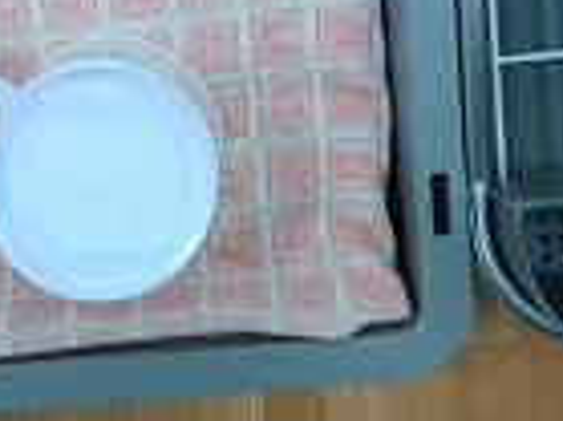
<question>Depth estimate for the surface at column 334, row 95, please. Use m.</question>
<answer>0.406</answer>
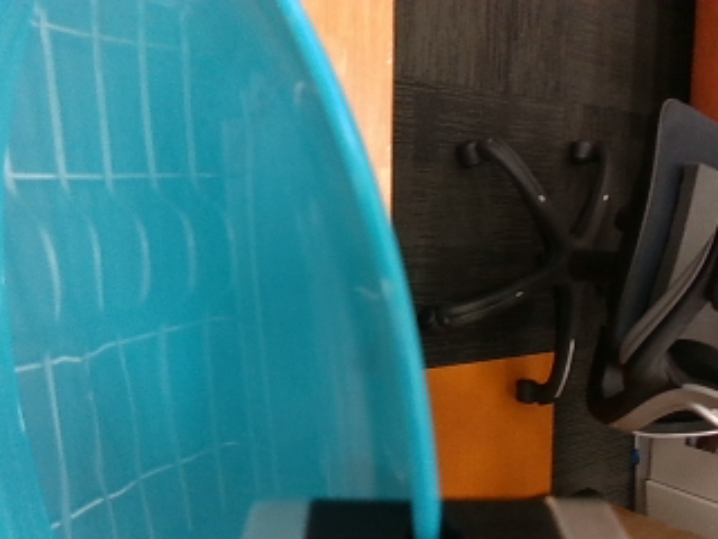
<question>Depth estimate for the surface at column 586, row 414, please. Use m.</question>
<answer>1.752</answer>
